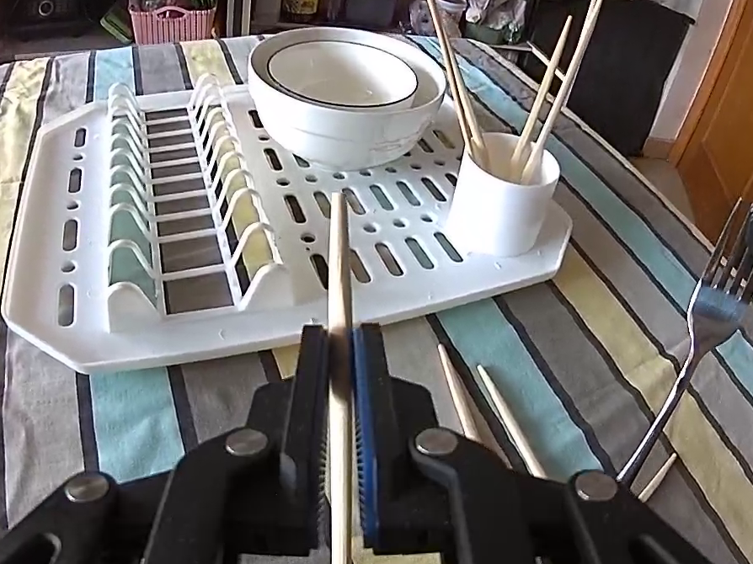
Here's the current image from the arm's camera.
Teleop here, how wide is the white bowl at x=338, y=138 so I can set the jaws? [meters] Maybe 0.137 m.
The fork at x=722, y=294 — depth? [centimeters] About 14.6 cm from the camera.
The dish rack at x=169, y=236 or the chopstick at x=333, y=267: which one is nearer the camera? Going with the chopstick.
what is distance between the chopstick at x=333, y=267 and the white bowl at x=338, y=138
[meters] 0.218 m or so.
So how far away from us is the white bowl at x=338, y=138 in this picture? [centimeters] I'd estimate 35.3 cm.
